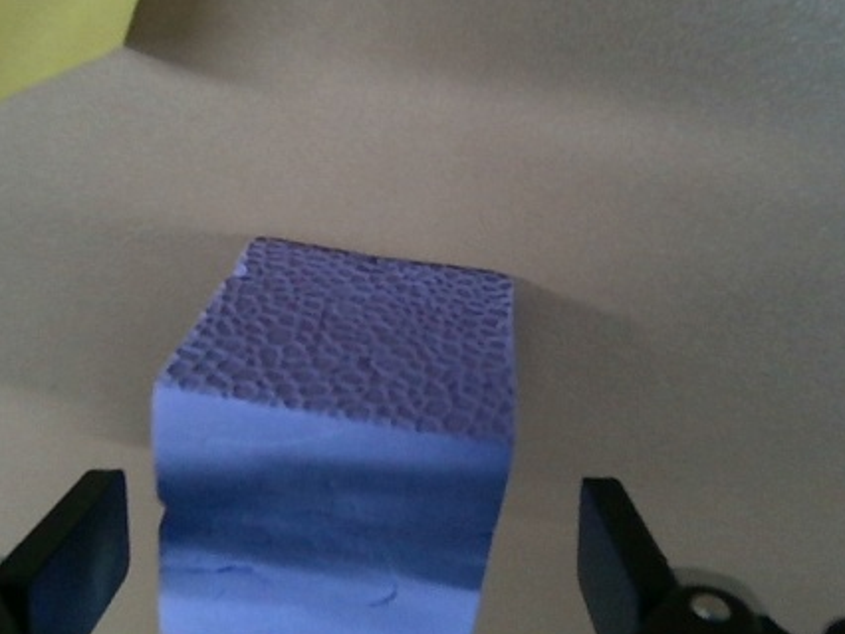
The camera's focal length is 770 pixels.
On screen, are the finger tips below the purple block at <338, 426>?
Yes
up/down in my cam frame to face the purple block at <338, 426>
Up
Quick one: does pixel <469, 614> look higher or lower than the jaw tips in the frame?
Lower
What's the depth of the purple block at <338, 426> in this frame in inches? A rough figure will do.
5 in
